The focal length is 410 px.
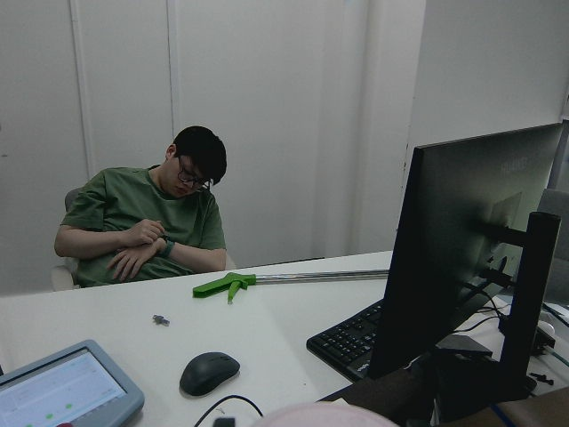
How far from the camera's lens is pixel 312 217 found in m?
2.595

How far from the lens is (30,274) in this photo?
2112 mm

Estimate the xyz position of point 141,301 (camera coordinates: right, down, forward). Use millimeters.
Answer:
(-336, 208, 960)

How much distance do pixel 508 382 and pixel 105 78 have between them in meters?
1.996

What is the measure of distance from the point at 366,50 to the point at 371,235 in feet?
3.019

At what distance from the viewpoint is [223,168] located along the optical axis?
1.486 metres

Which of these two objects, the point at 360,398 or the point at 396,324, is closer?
the point at 396,324

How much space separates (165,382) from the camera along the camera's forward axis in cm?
71.9

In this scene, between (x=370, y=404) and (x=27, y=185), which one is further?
(x=27, y=185)

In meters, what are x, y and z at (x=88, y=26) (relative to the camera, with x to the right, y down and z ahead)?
(-0.896, -0.845, 1.864)

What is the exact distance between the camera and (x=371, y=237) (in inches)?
84.35

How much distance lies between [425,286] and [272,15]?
1962 millimetres

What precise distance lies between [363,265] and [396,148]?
914 millimetres

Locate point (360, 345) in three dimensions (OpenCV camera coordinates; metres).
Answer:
(0.146, 0.260, 0.800)

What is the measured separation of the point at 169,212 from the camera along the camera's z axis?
1.438 metres

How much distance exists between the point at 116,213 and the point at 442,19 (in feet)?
4.866

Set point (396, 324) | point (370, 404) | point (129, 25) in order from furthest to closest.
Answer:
point (129, 25)
point (370, 404)
point (396, 324)

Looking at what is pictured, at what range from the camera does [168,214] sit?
1435mm

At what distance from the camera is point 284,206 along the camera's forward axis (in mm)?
2508

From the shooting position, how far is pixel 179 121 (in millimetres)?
2131

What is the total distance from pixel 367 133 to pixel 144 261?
4.286 feet

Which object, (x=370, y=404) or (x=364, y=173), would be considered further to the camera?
(x=364, y=173)

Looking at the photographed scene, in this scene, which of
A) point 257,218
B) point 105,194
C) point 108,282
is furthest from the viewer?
point 257,218
